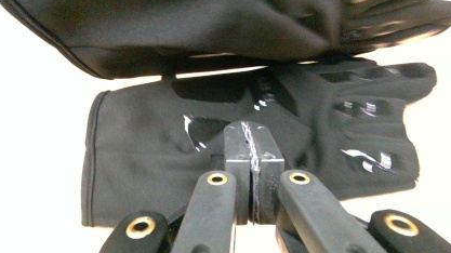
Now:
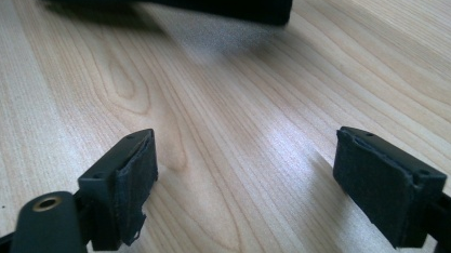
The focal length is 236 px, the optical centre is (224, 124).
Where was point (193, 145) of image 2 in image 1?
out of view
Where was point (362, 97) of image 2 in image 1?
out of view
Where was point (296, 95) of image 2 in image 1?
out of view
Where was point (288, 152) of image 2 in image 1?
out of view
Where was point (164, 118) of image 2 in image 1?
out of view
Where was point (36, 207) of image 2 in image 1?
on the gripper
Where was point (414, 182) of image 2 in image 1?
on the gripper
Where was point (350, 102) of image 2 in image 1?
out of view
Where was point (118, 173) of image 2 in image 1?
on the gripper
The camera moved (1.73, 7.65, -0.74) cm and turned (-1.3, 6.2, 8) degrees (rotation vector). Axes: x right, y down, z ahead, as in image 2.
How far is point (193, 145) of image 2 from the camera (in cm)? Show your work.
In image 1: out of view, so can't triangulate
Estimated depth: about 11.0 cm
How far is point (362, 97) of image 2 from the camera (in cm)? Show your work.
In image 1: out of view, so can't triangulate
Estimated depth: about 12.3 cm
